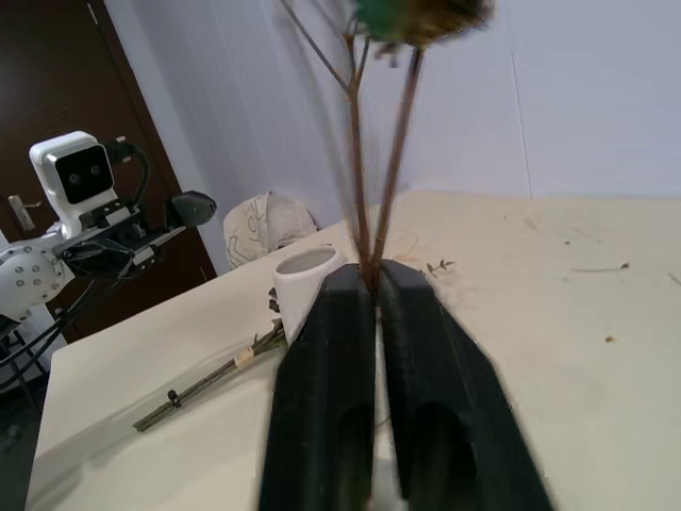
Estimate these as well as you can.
Who's closer to the camera, point <597, 261> or point <181, 400>?
A) point <181, 400> B) point <597, 261>

A

whats closer to the camera point <584, 256> or point <129, 418>
A) point <584, 256> B) point <129, 418>

B

How far into the scene is point <69, 432>, counting from the camera?
A) 16.7in B) 29.4in C) 51.8in D) 91.2in

A

Which is closest to the camera between point <53, 418> and point <155, 257>?
A) point <53, 418> B) point <155, 257>

B

Straight-line distance, point <597, 261> to point <53, 418>?
A) 16.3in B) 25.3in C) 39.4in

B

distance point <129, 418> and point <155, 257>
A) 3.5in B) 7.7in

B

Any idea how far point <181, 400> is from point <69, 432>?
A) 7.3in B) 5.2in

B

